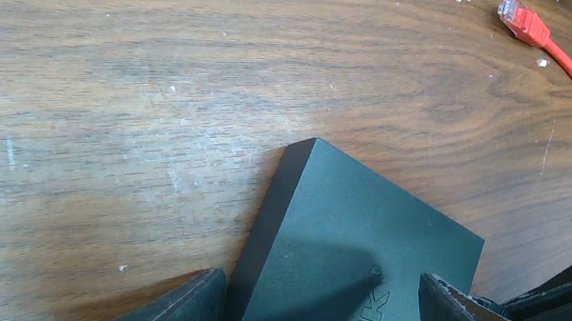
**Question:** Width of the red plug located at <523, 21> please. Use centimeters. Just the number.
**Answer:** 1.5

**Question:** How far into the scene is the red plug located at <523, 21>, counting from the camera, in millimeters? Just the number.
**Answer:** 229

